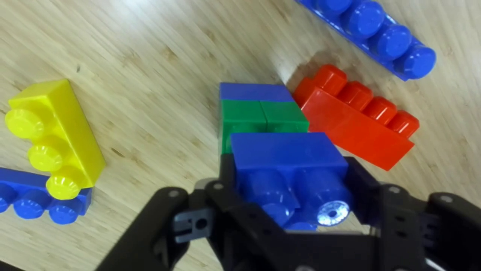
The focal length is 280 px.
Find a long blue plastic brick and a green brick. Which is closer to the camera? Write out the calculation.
Long blue plastic brick: pixel (234, 91), depth ≈ 24.2 cm
Green brick: pixel (284, 115), depth ≈ 20.3 cm
Comparison: 20.3 < 24.2
Answer: green brick
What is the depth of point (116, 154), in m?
0.296
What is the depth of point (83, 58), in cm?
24.2
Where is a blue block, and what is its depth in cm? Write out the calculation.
Pixel: (24, 193)
Edge pixels: (39, 217), (47, 176)
Apparent size = √((47 − 39)² + (217 − 176)²) = 42 px
True size ≈ 4.2 cm
Depth = focal length × true size / apparent size = 280 × 4.2 / 42 = 28.0 cm
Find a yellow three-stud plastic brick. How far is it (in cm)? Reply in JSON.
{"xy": [46, 119], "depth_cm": 21.5}
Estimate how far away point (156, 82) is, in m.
0.258
